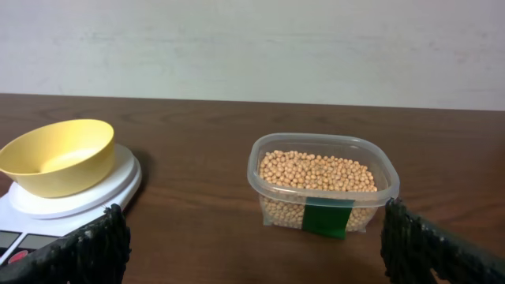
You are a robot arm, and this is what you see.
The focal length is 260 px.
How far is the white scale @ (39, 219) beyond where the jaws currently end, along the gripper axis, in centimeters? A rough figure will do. 15 cm.
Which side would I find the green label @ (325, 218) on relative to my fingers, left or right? Right.
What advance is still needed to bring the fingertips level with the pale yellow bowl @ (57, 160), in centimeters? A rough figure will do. 22 cm.
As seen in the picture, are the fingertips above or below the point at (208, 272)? Above.
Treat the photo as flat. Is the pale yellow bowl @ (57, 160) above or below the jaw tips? Above.
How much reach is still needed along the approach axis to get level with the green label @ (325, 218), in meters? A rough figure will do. 0.14 m.
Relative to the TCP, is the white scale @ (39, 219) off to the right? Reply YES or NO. NO.
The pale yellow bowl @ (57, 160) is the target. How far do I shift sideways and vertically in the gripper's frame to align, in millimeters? Left by 257 mm, down by 92 mm.
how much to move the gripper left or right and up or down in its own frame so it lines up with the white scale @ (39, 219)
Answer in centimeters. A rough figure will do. Left by 24 cm, down by 13 cm.
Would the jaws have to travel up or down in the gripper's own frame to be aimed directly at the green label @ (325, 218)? Down.
